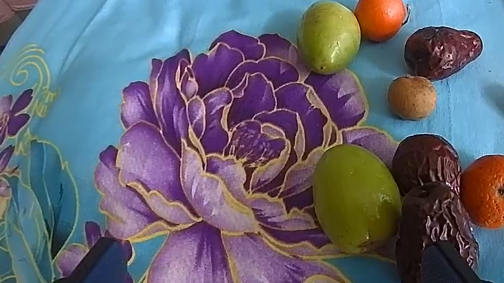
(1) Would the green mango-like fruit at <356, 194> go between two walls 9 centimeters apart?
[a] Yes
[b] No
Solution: a
